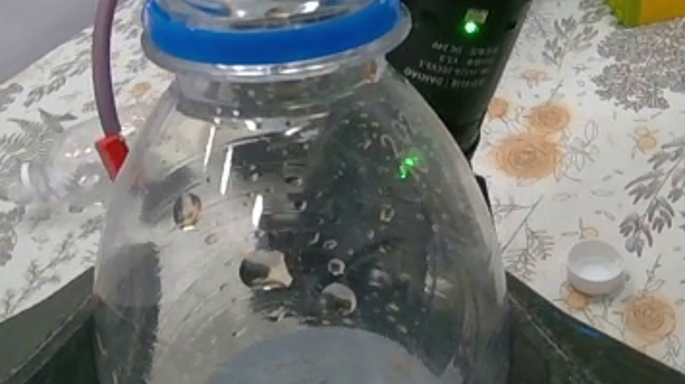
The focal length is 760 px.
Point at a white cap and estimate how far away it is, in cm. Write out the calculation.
Position in the image: (593, 265)
Opposite edges: (568, 268), (622, 268)
Size in the image = 622 − 568 = 54 px
Actual size ≈ 3.0 cm
Distance = focal length × actual size ÷ size in the image = 760 × 3.0 ÷ 54 = 42.2 cm
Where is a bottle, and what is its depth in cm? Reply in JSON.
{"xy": [301, 282], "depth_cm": 8.6}
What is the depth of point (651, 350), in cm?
39.1
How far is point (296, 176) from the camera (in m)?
0.085
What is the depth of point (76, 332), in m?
0.101
